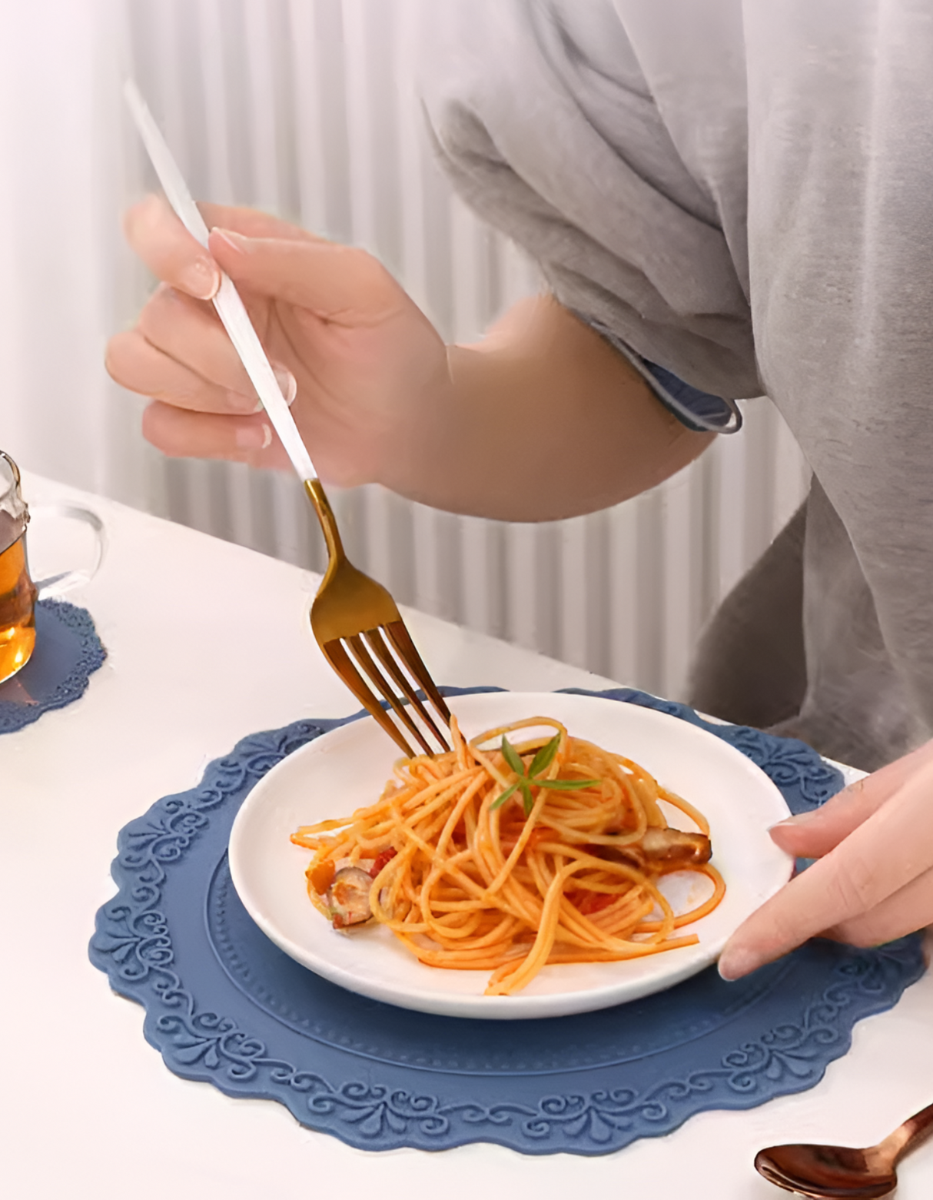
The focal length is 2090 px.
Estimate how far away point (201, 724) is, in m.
0.741
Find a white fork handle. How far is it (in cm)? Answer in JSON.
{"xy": [224, 292], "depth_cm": 71.2}
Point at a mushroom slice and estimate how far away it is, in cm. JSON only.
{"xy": [661, 849], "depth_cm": 62.6}
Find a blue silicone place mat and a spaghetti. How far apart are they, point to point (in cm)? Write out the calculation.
Blue silicone place mat: at (438, 1055), depth: about 57.0 cm
Spaghetti: at (515, 857), depth: about 62.0 cm
Difference across the image: about 5.3 cm
Depth difference = 62.0 - 57.0 = 5.0 cm
Total distance = sqrt(difference across the image^2 + depth difference^2) = sqrt(5.3^2 + 5.0^2) = 7.3 cm
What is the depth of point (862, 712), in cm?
84.7
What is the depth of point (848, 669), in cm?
85.1
